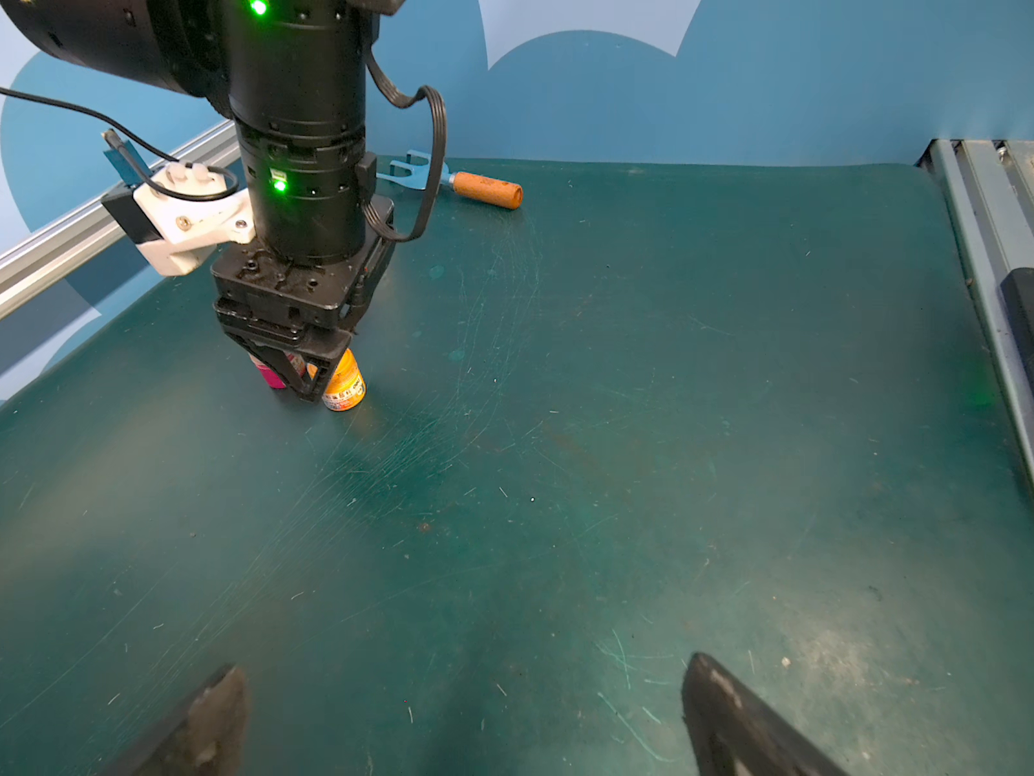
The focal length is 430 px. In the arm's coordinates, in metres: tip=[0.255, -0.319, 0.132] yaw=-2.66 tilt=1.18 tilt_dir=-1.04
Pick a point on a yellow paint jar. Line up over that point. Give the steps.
Yellow paint jar: at (346, 389)
Spot straight below the gripper: (501, 744)
Offset right in the image ≈ -0.094 m
Offset up in the image ≈ 0.191 m
Image right, in the arm's axes = (cos(yaw), sin(yaw)) = (cos(-2.66), sin(-2.66)) = (-0.886, -0.463)
Image up, in the arm's axes = (-sin(yaw), cos(yaw)) = (0.463, -0.886)
Move = offset right × image right + offset up × image up = -0.094 × (-0.886, -0.463) + 0.191 × (0.463, -0.886) = (0.172, -0.126) m
Target = tip + move = (0.255, -0.319) + (0.172, -0.126) = (0.427, -0.445) m
Length of the move = √(0.172² + (-0.126)²) = 0.213 m
Already lined up (within 0.02 m)? 0.213 ≥ 0.02, so no
